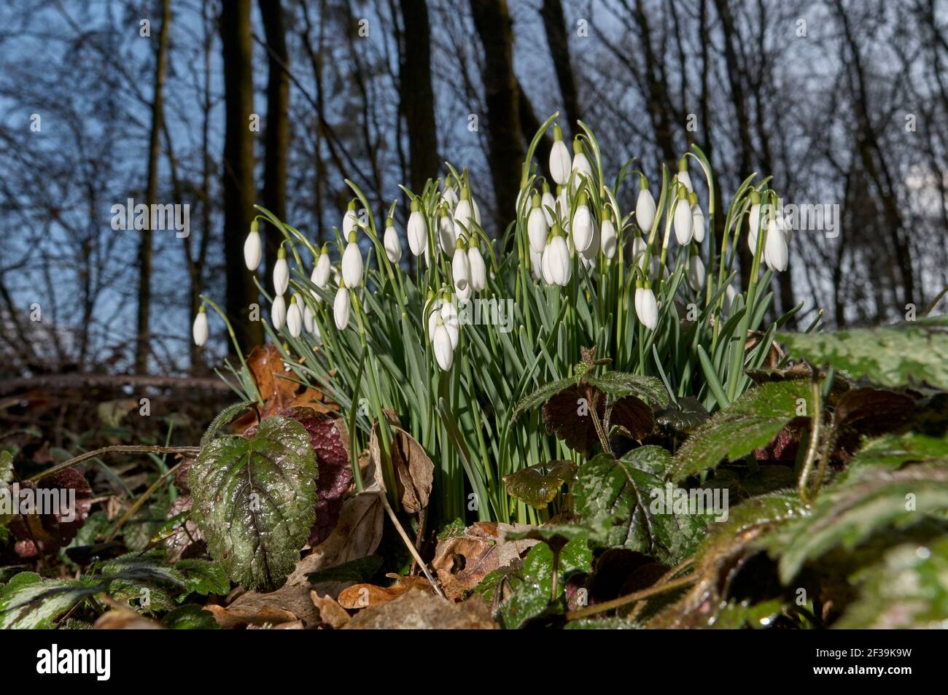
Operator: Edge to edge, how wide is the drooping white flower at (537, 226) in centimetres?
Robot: 0.8 centimeters
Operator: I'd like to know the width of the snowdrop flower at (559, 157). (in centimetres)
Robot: 0.8 centimeters
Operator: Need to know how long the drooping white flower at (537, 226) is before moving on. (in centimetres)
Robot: 2.2 centimeters
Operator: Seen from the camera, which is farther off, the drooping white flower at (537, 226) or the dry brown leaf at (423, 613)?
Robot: the drooping white flower
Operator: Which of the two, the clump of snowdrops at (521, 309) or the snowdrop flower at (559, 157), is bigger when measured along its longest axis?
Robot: the clump of snowdrops
